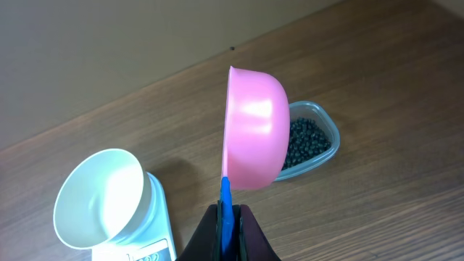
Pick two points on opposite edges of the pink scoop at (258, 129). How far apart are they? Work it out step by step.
Physical size: about 3.1 cm
Edge pixels: (224, 127), (289, 132)
Size in pixels = sqrt((289 - 224)^2 + (132 - 127)^2) = 65 px
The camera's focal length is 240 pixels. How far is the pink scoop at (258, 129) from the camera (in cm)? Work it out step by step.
Distance = focal length * physical size / size in pixels = 240 * 3.1 / 65 = 11.4 cm
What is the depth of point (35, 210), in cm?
53.0
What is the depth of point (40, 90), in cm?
56.3
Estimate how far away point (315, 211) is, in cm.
39.3
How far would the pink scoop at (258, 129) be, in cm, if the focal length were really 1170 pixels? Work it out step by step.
Distance = focal length * physical size / size in pixels = 1170 * 3.1 / 65 = 55.8 cm
